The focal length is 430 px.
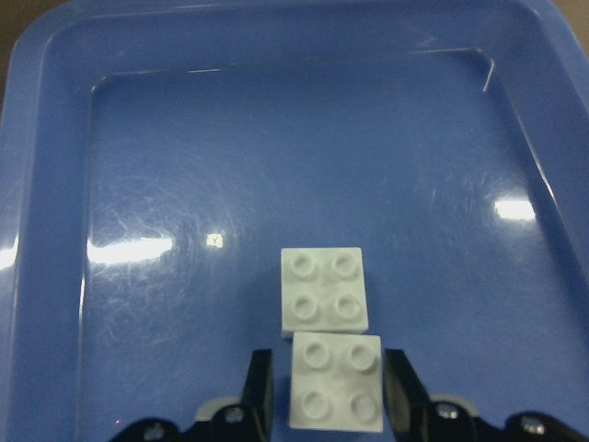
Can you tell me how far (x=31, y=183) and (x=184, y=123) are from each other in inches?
2.96

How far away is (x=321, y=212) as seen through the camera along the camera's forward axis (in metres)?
0.199

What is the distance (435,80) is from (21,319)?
0.222 metres

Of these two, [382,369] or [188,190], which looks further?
[188,190]

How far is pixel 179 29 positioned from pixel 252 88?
45mm

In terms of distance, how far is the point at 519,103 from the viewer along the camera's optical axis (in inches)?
8.87

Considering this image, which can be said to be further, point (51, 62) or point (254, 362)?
point (51, 62)

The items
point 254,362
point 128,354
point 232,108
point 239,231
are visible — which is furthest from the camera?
point 232,108

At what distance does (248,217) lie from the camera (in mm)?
196

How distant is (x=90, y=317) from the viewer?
0.175m

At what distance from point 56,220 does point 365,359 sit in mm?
135

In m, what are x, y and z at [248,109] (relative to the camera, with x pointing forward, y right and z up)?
(0.220, -0.025, 0.058)

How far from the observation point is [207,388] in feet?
0.546

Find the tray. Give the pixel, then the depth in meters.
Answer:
[229, 166], 0.206 meters

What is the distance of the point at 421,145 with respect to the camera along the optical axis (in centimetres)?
21.7

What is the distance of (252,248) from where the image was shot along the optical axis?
0.624ft

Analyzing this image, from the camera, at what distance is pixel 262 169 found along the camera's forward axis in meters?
0.206

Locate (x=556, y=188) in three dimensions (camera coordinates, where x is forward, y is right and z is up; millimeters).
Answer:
(206, 125, 16)
